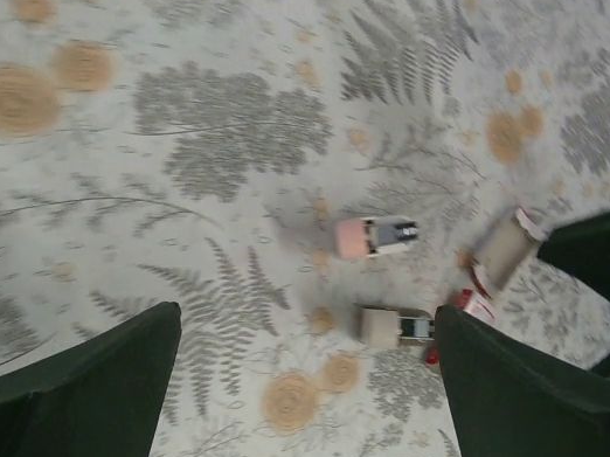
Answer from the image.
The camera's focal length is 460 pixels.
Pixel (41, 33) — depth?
Its depth is about 0.258 metres.

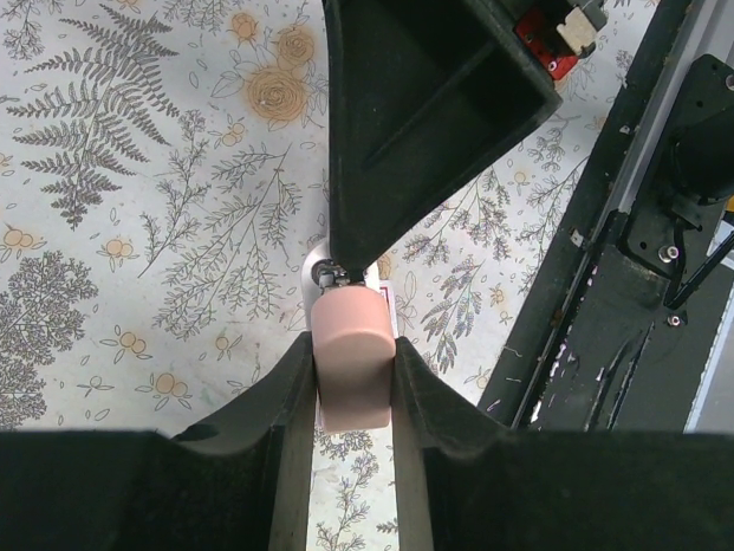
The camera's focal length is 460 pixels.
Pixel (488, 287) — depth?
Its depth is about 0.342 metres.

